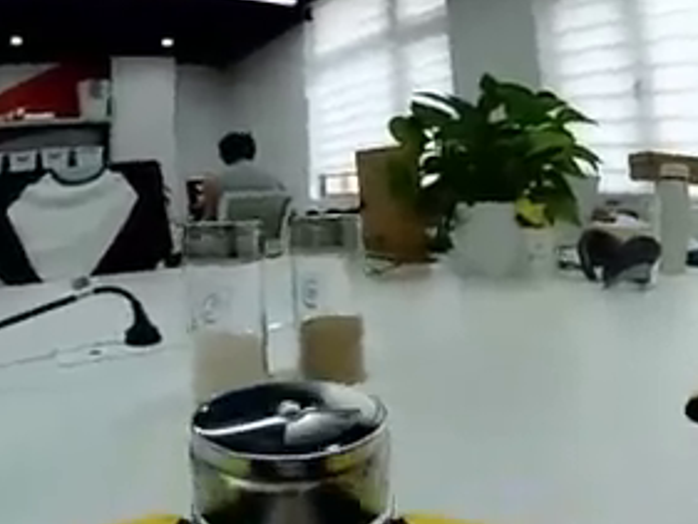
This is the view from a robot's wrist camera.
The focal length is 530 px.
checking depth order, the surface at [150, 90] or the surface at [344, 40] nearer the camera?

The surface at [344, 40]

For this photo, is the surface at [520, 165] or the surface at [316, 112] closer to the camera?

The surface at [520, 165]

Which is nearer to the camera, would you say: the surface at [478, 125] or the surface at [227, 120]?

The surface at [478, 125]

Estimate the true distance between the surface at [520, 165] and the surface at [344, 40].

11.3 ft

